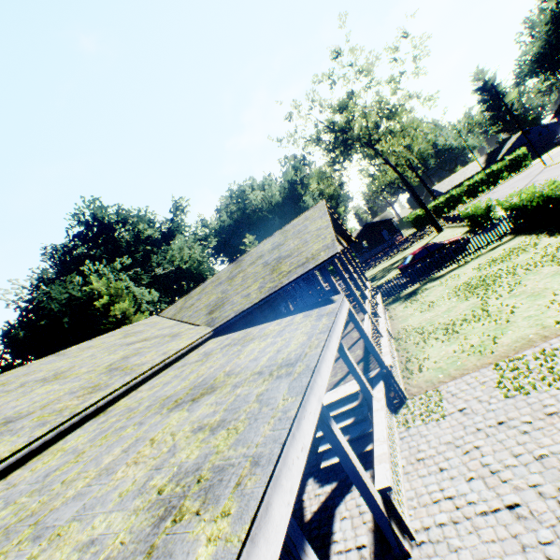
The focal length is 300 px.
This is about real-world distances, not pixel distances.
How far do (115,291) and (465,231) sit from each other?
34712mm

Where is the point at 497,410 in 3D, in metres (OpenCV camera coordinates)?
(4.45, 2.67, 6.12)

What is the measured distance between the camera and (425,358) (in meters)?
9.79

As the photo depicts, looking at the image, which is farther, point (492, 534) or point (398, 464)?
point (398, 464)

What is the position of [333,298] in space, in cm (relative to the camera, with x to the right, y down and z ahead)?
(137, 47, 767)

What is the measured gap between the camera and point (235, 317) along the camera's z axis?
8751 millimetres

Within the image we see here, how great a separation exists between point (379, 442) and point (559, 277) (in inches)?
344

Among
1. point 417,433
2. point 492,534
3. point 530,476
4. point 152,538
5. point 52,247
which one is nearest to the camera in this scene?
point 152,538

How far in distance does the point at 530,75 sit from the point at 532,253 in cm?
8049

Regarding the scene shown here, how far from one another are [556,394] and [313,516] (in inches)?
212

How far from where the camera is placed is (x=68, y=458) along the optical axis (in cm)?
370

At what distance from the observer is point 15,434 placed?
4539 millimetres

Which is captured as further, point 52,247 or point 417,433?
point 52,247

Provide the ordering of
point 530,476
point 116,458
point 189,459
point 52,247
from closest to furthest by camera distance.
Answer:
point 189,459, point 116,458, point 530,476, point 52,247

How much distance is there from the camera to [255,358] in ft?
16.1

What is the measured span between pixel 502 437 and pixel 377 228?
65.7 metres

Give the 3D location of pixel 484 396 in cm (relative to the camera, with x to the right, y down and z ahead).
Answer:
(458, 261, 669)

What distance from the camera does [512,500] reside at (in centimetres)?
445

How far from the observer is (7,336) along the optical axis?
3432 centimetres

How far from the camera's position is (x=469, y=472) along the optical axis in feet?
17.2

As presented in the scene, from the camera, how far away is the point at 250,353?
210 inches

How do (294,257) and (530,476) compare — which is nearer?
(530,476)

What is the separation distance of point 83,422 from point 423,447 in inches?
259
